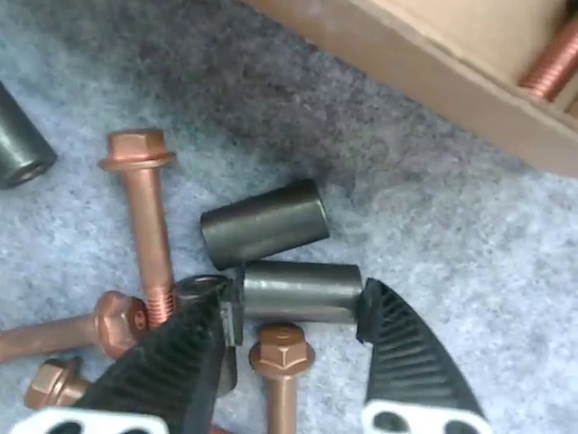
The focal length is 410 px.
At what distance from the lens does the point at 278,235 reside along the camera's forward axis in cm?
11.7

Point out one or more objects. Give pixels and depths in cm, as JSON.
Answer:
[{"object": "dark sleeve", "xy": [302, 289], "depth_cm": 11.4}, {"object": "long bolt", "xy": [144, 217], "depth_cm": 11.8}]

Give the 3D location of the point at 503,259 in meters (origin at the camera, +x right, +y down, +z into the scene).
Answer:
(0.069, 0.016, 0.129)

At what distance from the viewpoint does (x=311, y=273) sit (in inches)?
4.65

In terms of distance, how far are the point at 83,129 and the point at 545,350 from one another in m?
0.163

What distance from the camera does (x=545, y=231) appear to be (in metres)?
0.127

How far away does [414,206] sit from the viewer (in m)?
0.126

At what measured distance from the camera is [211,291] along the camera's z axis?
0.113 m

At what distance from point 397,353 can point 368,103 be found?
6.8 cm

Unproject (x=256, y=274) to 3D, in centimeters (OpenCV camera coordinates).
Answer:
(-0.7, 1.8, 11.3)

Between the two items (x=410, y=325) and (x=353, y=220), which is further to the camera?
(x=353, y=220)

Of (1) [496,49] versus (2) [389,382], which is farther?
(1) [496,49]

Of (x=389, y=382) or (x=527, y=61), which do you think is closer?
(x=389, y=382)

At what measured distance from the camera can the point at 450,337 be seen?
13.6 cm

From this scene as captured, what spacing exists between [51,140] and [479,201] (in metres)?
0.131

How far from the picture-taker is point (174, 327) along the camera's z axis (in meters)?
0.099

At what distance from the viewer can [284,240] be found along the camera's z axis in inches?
4.64

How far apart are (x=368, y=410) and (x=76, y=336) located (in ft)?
0.305
